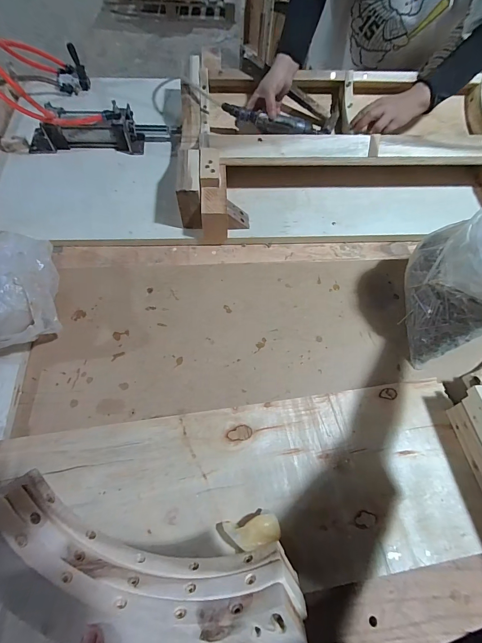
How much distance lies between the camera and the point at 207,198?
0.57 metres

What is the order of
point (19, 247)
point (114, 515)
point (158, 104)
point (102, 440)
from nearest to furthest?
point (114, 515) < point (102, 440) < point (19, 247) < point (158, 104)

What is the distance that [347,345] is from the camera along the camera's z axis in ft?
1.83

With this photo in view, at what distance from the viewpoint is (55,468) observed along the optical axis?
422 mm

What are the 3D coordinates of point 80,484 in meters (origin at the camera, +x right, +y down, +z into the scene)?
(-0.222, 0.226, 0.416)

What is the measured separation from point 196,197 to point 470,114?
0.77 metres

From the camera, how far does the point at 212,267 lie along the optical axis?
2.024 feet

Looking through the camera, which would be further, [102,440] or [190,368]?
[190,368]

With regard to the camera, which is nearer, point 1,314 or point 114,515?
point 114,515

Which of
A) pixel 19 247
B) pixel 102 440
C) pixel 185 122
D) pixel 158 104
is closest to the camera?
pixel 102 440

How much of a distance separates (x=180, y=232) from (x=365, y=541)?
606 mm

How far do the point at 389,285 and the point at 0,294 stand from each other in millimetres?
706

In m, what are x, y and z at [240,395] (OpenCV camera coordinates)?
(-0.001, 0.128, 0.516)

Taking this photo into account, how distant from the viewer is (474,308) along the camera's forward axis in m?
0.47

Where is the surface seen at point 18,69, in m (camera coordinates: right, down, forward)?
(-0.568, -0.645, 0.769)

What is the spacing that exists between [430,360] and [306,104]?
643 millimetres

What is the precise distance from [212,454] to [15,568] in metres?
0.26

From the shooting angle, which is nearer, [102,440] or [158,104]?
[102,440]

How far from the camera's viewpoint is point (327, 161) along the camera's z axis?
626 mm

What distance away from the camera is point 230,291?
595mm

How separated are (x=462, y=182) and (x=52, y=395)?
3.277 feet

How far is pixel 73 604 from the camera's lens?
23.7cm

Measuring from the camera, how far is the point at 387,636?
35.8 centimetres
